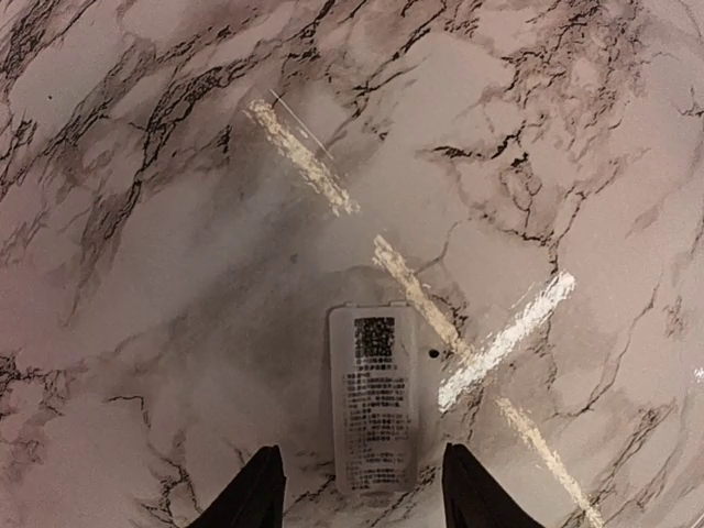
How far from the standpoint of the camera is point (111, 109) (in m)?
0.09

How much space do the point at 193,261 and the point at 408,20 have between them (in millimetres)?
96

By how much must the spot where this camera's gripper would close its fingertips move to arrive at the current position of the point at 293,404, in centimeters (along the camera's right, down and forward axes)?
(-2.0, -1.5, 0.9)

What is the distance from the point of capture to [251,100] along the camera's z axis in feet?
0.31

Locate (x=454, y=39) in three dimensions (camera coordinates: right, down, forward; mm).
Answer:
(29, -71, 96)

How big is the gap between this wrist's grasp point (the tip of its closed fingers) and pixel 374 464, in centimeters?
0.7

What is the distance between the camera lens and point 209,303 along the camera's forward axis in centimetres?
9.9

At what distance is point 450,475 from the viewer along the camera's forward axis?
0.273 feet

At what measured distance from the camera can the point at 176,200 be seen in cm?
9.6

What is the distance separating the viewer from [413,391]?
0.10m

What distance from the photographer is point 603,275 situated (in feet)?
0.34

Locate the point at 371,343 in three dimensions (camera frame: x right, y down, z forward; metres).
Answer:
(0.003, 0.019, 0.099)

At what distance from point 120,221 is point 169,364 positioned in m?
0.05

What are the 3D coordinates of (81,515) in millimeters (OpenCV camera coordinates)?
(-117, 102, 103)

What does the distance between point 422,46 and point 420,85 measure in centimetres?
1.3

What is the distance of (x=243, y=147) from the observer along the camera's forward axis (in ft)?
0.31

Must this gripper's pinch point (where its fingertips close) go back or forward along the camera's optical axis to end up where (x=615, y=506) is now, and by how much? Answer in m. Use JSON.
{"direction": "forward", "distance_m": 0.019}

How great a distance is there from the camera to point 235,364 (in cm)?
10.0

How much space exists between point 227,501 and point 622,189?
14.3 centimetres

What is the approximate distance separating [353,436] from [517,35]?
0.439 feet

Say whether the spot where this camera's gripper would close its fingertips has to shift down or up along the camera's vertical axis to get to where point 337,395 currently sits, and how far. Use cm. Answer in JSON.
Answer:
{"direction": "up", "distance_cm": 1.9}

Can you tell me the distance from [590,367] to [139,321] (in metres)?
0.14
